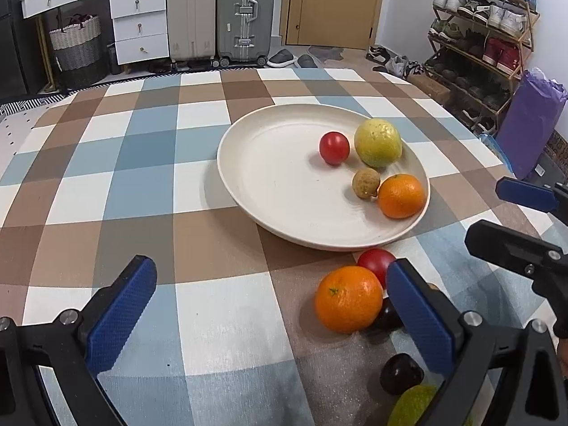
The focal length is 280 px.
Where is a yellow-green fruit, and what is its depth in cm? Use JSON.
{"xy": [378, 143], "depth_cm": 25.3}
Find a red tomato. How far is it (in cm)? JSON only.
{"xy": [334, 148], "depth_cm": 26.0}
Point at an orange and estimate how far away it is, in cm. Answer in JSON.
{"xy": [401, 196], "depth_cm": 20.6}
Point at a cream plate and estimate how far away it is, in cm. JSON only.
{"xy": [279, 184], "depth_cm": 25.1}
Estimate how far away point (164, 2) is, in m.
1.381
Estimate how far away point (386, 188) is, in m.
0.214
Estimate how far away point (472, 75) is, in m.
1.319
